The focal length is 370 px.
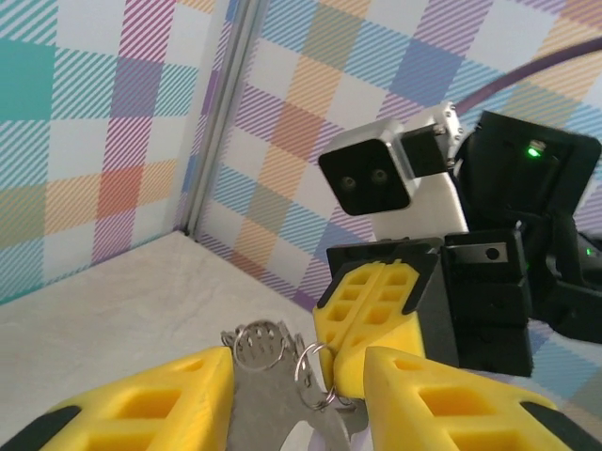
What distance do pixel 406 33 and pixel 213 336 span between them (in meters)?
0.582

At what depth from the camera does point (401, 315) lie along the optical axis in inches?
5.62

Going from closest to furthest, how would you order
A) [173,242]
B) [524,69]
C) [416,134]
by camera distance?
[416,134] < [524,69] < [173,242]

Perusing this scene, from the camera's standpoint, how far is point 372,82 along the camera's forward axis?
63.8 centimetres

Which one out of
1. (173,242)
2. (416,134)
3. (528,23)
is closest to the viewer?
(416,134)

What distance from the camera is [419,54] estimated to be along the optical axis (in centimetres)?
59.7

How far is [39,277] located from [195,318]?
0.243m

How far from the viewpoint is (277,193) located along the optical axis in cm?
77.3

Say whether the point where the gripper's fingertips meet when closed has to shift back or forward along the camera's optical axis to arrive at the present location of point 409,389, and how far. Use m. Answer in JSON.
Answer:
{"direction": "back", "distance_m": 0.024}

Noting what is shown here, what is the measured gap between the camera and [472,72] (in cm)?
57.4

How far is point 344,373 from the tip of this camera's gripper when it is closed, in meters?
0.051

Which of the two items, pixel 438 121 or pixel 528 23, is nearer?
pixel 438 121

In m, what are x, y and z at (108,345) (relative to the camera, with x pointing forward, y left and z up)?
(0.508, 0.259, -0.164)

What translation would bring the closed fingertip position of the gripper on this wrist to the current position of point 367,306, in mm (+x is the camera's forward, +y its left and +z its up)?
(63, -29, 1)

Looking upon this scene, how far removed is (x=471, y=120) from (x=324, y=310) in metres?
0.541

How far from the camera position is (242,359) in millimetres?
143

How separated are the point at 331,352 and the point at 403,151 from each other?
0.099 m

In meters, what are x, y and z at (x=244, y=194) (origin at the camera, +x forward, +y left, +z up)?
(0.807, 0.112, 0.069)

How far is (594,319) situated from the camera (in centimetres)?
22.5

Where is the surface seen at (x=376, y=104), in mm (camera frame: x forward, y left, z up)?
(646, -142, 214)

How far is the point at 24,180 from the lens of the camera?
0.469 m

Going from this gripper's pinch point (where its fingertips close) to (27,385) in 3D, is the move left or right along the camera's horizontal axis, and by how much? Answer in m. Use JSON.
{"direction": "left", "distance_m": 0.312}

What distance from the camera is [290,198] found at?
30.09 inches

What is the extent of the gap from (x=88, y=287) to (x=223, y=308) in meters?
0.218

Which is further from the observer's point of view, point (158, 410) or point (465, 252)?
point (465, 252)

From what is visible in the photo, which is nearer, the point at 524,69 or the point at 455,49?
the point at 524,69

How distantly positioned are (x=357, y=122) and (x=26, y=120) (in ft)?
1.622
